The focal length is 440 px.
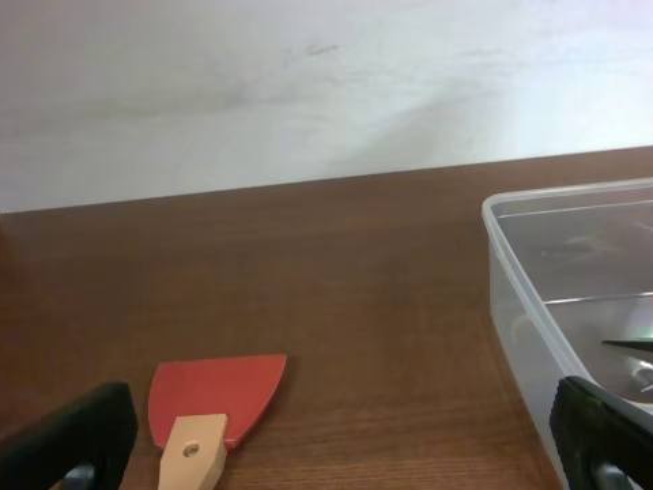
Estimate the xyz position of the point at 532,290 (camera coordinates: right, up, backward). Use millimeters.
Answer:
(105, -23, -220)

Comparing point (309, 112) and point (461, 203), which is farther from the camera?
point (309, 112)

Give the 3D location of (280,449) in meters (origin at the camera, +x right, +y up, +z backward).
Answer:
(-0.028, -0.127, -0.274)

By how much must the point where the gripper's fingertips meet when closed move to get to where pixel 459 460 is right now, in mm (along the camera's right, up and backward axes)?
(73, -91, -155)

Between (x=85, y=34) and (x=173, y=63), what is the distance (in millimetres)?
107

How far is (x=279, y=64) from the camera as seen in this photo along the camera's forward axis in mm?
550

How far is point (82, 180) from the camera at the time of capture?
0.638m

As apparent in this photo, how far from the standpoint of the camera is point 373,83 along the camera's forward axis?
0.556m

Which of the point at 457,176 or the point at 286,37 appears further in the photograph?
the point at 457,176

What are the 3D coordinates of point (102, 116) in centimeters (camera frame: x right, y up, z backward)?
(-29.3, 16.9, -59.1)

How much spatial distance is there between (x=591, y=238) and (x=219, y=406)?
0.289 metres

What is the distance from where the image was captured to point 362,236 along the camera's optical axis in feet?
1.577

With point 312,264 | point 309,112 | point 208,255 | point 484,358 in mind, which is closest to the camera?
point 484,358

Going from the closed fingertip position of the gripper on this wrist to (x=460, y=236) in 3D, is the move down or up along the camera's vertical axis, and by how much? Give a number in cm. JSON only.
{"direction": "up", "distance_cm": 4.3}

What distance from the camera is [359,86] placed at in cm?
55.9

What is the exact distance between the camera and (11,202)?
2.164 feet

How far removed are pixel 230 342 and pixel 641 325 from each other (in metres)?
0.317

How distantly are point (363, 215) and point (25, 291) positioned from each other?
37.4 cm

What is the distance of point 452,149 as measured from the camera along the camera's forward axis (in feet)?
1.956

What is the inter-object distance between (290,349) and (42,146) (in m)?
0.495

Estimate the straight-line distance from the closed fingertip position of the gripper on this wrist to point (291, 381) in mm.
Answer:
236

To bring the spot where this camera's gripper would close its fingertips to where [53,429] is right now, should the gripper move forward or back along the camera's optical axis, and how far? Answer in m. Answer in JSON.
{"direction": "back", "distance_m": 0.022}

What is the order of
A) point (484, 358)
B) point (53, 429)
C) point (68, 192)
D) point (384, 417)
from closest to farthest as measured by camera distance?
point (53, 429)
point (384, 417)
point (484, 358)
point (68, 192)

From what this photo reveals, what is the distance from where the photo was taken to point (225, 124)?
0.590 m

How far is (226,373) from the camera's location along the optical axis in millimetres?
317

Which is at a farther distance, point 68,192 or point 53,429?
point 68,192

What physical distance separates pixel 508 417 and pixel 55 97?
633 mm
